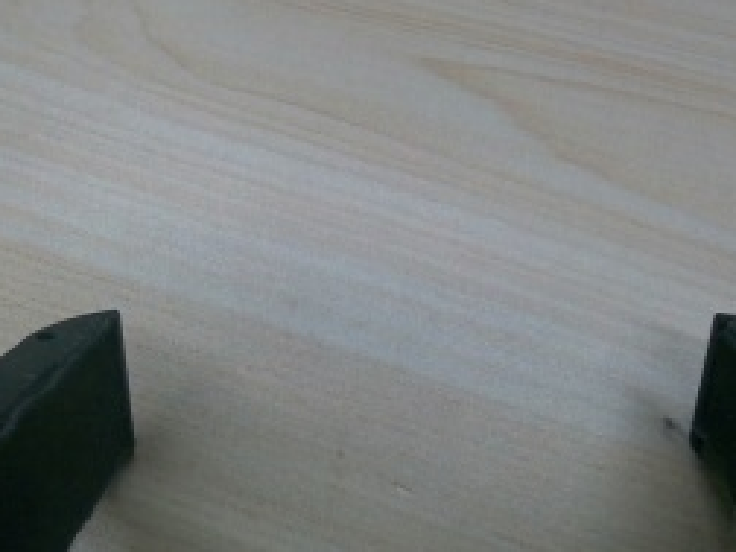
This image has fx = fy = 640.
> Tell me: the surface at (384, 127) or the surface at (346, 495), which is nearer the camera?
The surface at (346, 495) sits closer.
> Tell me the distance between the camera and the surface at (106, 89).
The surface at (106, 89) sits about 0.137 m away.
> Which is farther away in this picture, the surface at (372, 170) or the surface at (617, 422)?
The surface at (372, 170) is farther.
> Can you tell how far the surface at (606, 261) is from the camera?
0.118 m from the camera.
> Tell me the distance from the viewpoint to the surface at (495, 351).
Roughly 0.109 m.
